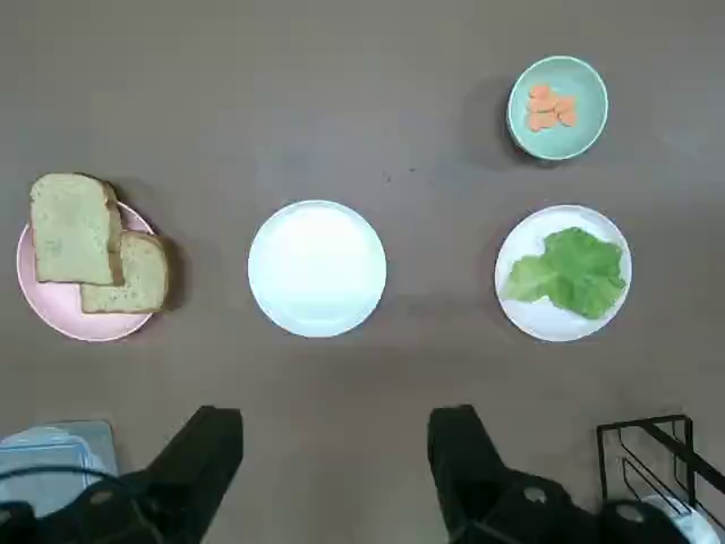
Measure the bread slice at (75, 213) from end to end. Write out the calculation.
Physical size: about 13.9 cm
Edge pixels: (75, 173), (77, 282)
Size in the image = sqrt((77 - 75)^2 + (282 - 173)^2) = 109 px
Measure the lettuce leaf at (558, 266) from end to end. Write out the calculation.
Physical size: about 14.6 cm
Edge pixels: (522, 258), (626, 283)
Size in the image = sqrt((626 - 522)^2 + (283 - 258)^2) = 107 px
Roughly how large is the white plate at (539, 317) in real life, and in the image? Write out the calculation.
Physical size: about 18.7 cm
Edge pixels: (495, 273), (631, 273)
Size in the image = 631 - 495 = 136 px
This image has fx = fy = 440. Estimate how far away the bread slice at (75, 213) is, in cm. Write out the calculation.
Depth = focal length * physical size / size in the image = 440 * 13.9 / 109 = 56.1 cm
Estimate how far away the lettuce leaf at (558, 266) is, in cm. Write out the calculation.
Depth = focal length * physical size / size in the image = 440 * 14.6 / 107 = 60.0 cm
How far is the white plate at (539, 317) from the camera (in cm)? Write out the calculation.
Depth = focal length * physical size / size in the image = 440 * 18.7 / 136 = 60.5 cm
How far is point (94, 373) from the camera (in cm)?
62.9
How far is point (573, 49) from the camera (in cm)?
56.3
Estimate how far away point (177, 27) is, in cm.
56.3
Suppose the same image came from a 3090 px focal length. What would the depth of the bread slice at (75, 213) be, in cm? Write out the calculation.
Depth = focal length * physical size / size in the image = 3090 * 13.9 / 109 = 394.0 cm
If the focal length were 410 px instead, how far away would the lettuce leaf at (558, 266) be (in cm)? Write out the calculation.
Depth = focal length * physical size / size in the image = 410 * 14.6 / 107 = 55.9 cm
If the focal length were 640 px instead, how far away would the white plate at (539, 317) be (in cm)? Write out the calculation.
Depth = focal length * physical size / size in the image = 640 * 18.7 / 136 = 88.0 cm
